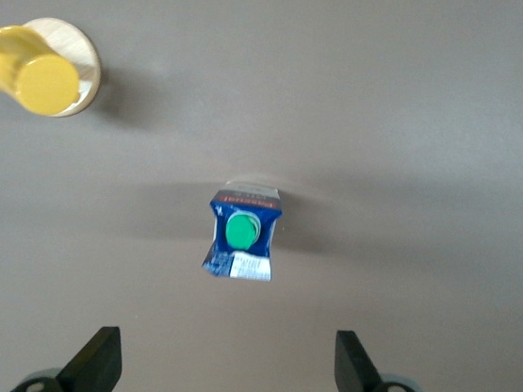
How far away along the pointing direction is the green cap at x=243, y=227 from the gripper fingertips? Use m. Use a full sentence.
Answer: In the gripper's forward direction, the gap from the tips to the green cap at x=243, y=227 measures 0.183 m.
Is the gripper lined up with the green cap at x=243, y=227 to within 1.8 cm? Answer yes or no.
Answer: no
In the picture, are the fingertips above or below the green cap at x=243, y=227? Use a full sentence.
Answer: In the picture, the fingertips are below the green cap at x=243, y=227.
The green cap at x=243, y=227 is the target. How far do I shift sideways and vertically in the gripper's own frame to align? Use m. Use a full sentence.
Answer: To line the gripper up with the green cap at x=243, y=227 in its own frame, it should move 0.002 m right and 0.032 m up.
